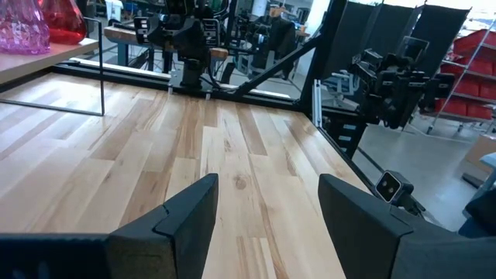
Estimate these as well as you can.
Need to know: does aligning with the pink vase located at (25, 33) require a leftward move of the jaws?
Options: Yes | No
Yes
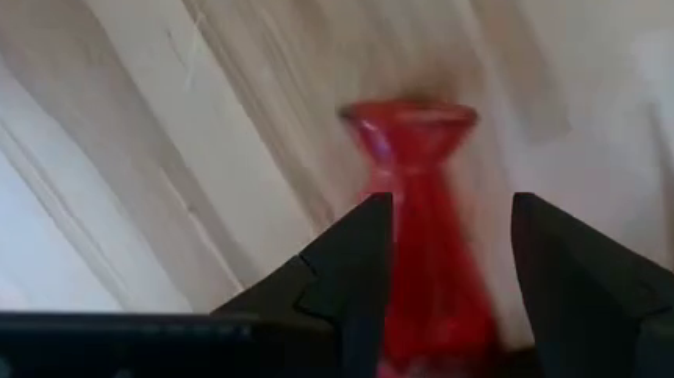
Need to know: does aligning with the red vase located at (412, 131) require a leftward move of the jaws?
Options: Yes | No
Yes
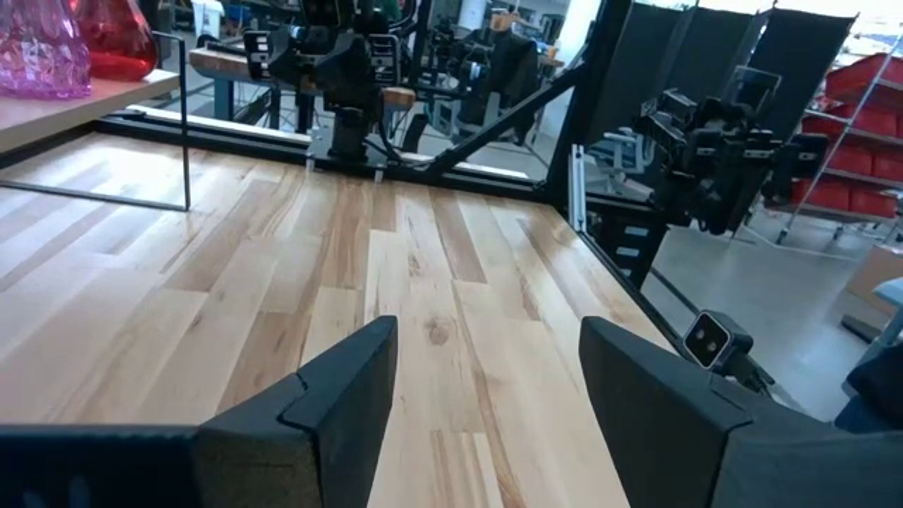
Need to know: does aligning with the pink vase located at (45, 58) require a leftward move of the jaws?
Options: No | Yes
Yes
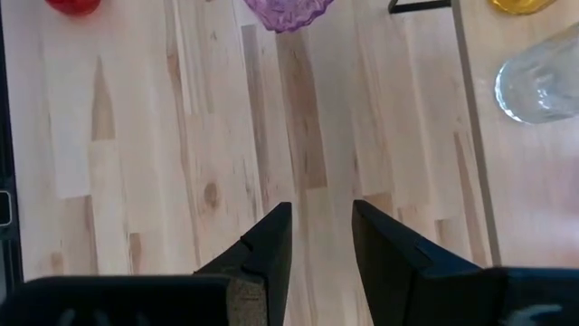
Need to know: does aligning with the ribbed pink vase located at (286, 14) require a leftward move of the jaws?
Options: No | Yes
Yes
